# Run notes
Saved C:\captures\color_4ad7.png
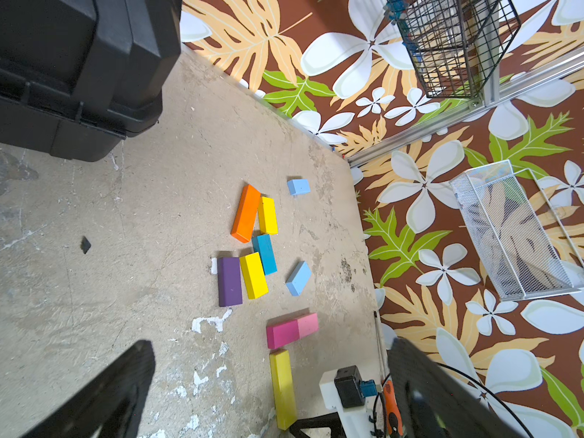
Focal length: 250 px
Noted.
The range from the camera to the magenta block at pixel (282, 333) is 38 cm.
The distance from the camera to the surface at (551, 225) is 58 cm.
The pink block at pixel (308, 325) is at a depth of 44 cm.
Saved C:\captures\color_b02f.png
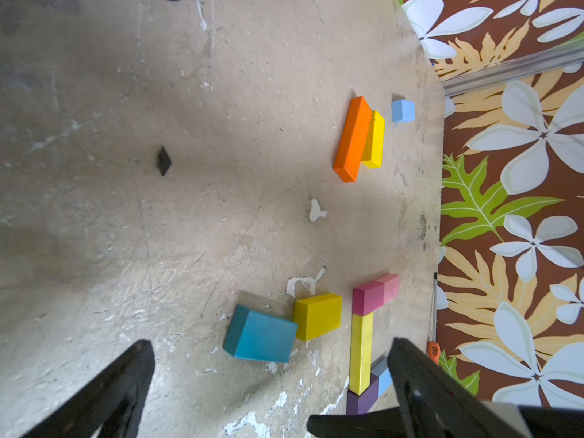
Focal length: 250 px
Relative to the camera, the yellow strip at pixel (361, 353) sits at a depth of 31 cm.
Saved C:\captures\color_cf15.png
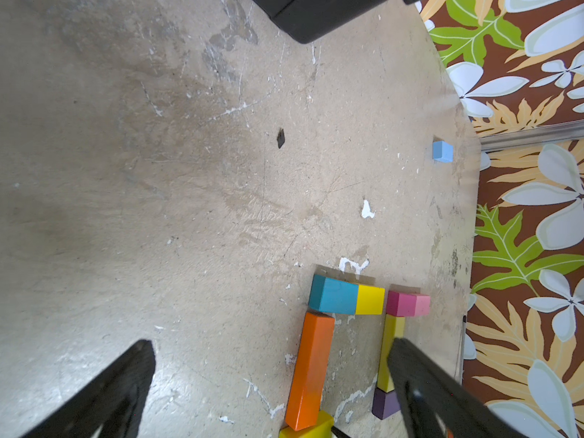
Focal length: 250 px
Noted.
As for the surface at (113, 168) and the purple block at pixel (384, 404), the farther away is the purple block at pixel (384, 404).
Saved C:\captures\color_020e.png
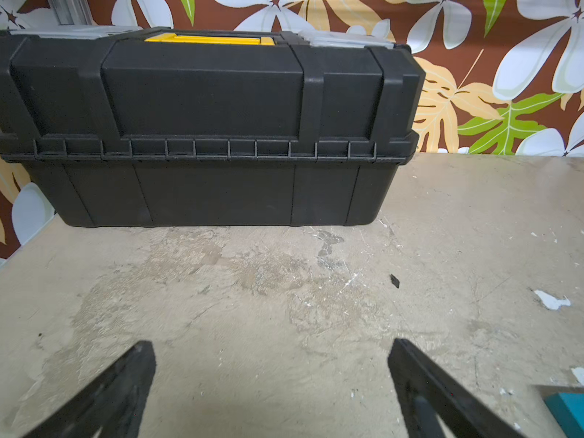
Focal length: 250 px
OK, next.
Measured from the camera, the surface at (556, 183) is 45 cm away.
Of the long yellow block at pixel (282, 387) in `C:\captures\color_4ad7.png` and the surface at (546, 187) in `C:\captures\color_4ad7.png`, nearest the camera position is the long yellow block at pixel (282, 387) in `C:\captures\color_4ad7.png`.
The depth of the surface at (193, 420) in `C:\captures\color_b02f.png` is 15 cm.
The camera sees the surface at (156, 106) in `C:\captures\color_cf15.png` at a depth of 14 cm.
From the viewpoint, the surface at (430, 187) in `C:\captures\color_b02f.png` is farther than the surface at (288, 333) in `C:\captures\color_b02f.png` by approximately 38 cm.
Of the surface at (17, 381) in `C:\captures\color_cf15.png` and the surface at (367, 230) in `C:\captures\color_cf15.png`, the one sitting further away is the surface at (367, 230) in `C:\captures\color_cf15.png`.
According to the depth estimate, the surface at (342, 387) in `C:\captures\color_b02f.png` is 30 cm from the camera.
